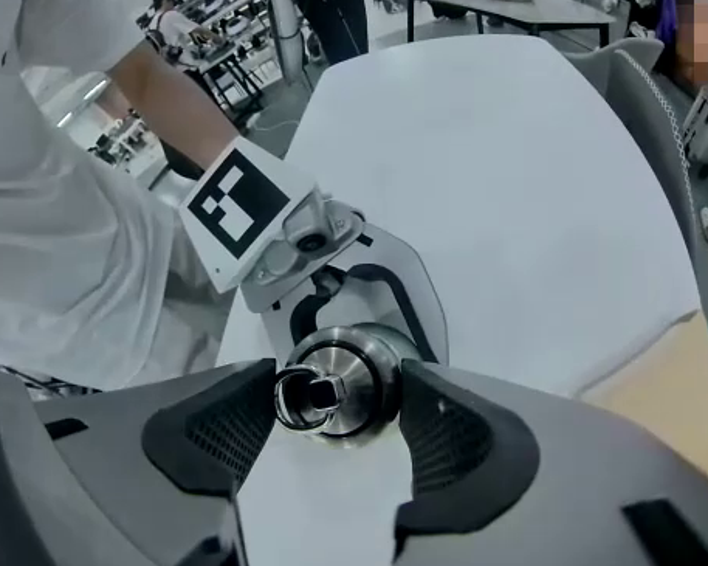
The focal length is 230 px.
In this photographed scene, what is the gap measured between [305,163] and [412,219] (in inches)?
8.23

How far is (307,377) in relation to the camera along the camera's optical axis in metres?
0.092

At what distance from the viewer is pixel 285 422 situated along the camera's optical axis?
8.8cm

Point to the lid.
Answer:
[349, 388]

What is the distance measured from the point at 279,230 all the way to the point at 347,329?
7.1 cm

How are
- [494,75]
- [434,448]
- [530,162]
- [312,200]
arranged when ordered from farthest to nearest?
1. [494,75]
2. [530,162]
3. [312,200]
4. [434,448]

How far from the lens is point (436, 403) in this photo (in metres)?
0.072

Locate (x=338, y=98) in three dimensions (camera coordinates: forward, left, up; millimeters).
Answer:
(389, 27, 374)

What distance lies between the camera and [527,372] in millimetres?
174

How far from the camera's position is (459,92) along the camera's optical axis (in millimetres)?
296

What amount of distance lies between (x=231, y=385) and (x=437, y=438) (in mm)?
69

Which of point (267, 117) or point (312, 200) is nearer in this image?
point (312, 200)

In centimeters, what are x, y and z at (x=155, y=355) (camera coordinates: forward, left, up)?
(31.2, 32.4, -13.2)

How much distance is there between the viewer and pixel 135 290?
0.919 feet

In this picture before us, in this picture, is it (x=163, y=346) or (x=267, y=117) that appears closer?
(x=163, y=346)

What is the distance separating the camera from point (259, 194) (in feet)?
0.401

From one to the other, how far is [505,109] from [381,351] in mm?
390

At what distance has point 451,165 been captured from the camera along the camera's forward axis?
0.259 m
